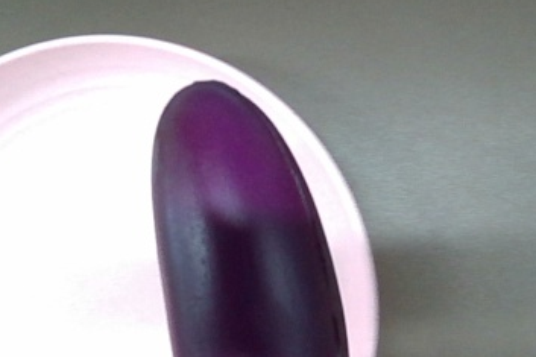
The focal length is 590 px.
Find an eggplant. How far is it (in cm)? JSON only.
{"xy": [257, 324], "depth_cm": 11.8}
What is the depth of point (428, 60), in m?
0.23
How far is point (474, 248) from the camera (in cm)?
22.5
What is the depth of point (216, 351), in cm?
11.9
